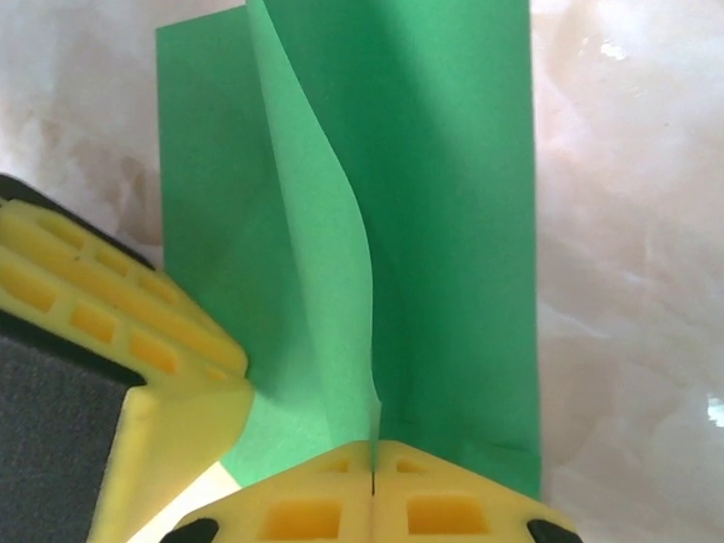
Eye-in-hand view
Query: For the surface at column 299, row 51 and the surface at column 85, row 143, which is farther from the camera?
Result: the surface at column 85, row 143
Query: Estimate the camera's range to the surface at column 459, row 43.
Result: roughly 10.0 cm
Query: farther from camera: the surface at column 118, row 46 than the surface at column 362, row 229? Write 1 for yes and 0 for no.
Result: 1
Query: What's the z-distance of the surface at column 547, row 478 from the camera?
Result: roughly 9.6 cm
Query: Camera-to-surface at column 199, row 0 range?
Result: roughly 12.6 cm
